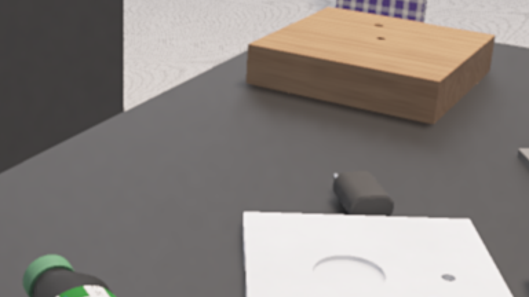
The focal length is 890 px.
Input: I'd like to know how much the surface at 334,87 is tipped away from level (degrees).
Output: about 90 degrees
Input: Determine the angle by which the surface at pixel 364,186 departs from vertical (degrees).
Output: about 89 degrees
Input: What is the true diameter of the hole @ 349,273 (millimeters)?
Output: about 48 millimeters
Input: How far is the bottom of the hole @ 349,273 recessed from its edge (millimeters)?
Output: about 4 millimeters
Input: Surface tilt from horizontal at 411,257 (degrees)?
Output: about 0 degrees
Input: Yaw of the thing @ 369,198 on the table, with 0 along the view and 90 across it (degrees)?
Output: about 15 degrees
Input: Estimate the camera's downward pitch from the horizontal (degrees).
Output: about 23 degrees
